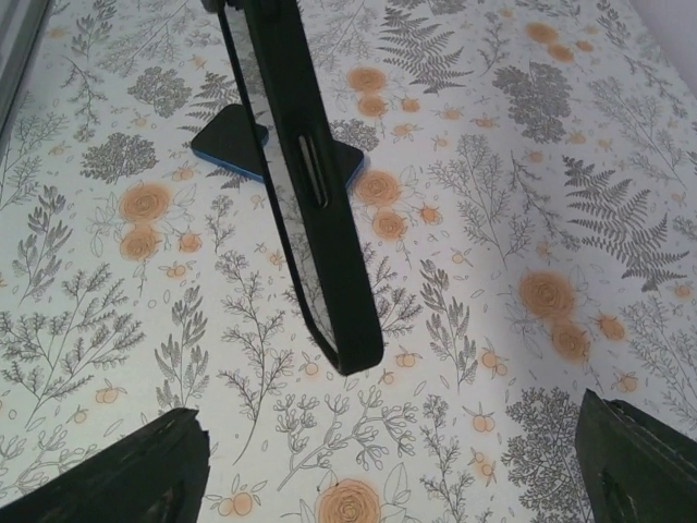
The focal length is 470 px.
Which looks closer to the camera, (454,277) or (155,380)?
(155,380)

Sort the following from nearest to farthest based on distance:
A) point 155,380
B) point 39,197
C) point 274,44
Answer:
point 274,44 < point 155,380 < point 39,197

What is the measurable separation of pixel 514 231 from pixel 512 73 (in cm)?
21.7

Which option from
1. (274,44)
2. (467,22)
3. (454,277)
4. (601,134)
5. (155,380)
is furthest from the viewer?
(467,22)

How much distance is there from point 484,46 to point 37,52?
0.471m

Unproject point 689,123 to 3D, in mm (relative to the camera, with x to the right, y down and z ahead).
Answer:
(373, -151, 476)

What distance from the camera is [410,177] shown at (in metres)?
0.427

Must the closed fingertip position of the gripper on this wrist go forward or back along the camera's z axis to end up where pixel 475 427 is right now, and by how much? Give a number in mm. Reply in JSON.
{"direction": "forward", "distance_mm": 219}

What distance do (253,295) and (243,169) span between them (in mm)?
121

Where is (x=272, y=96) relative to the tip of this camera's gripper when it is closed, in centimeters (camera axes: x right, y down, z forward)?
(-2.8, -7.1, 1.2)

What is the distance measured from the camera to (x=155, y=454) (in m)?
0.081

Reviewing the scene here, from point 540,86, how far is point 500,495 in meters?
0.417

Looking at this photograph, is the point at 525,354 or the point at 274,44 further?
the point at 525,354

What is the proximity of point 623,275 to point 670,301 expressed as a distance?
1.67 inches

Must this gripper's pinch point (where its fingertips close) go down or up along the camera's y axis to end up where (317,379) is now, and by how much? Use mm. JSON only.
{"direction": "down", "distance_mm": 48}

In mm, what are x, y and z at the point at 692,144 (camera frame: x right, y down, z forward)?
(364, -124, 460)

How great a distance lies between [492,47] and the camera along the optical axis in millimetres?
531

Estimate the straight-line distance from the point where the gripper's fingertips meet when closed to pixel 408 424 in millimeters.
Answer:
236

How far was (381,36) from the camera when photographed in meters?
0.533

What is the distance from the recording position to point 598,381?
13.01 inches

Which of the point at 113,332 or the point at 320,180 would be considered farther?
the point at 113,332

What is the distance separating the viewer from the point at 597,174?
43.4cm

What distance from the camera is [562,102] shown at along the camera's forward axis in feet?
1.593

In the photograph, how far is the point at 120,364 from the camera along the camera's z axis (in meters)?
0.336

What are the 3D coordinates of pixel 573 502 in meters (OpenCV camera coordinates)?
(0.147, 0.158, 0.290)

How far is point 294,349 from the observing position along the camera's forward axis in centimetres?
34.3

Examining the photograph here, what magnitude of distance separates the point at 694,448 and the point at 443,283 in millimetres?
308
